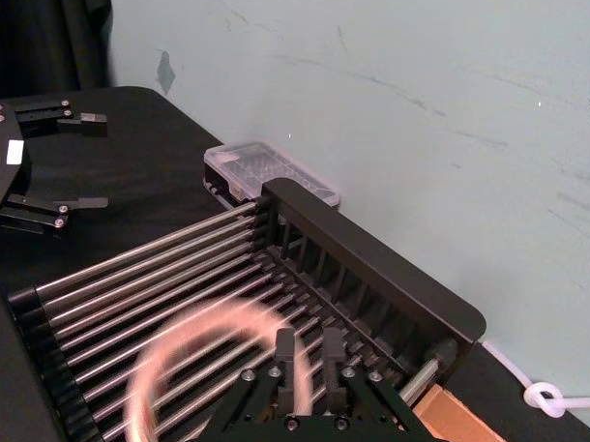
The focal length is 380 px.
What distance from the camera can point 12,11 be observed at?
0.740 metres

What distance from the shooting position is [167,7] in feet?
1.981

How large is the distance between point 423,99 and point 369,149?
0.247 ft

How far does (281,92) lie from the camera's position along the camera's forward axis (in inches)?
17.80

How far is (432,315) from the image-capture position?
0.252m

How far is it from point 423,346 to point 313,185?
219 millimetres

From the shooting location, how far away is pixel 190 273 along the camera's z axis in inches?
13.19

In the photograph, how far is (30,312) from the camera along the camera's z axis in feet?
0.791

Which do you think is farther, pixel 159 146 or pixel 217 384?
pixel 159 146

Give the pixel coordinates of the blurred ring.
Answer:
(205, 359)

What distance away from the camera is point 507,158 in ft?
0.911

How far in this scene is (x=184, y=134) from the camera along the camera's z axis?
603 millimetres

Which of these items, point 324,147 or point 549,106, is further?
point 324,147

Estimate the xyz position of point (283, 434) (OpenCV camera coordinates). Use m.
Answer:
(-0.003, 0.065, 0.114)

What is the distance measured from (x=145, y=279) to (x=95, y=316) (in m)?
0.045

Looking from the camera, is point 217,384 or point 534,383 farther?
point 534,383

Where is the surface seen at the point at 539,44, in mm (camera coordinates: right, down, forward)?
(156, -112, 242)

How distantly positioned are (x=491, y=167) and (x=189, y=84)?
0.503 meters
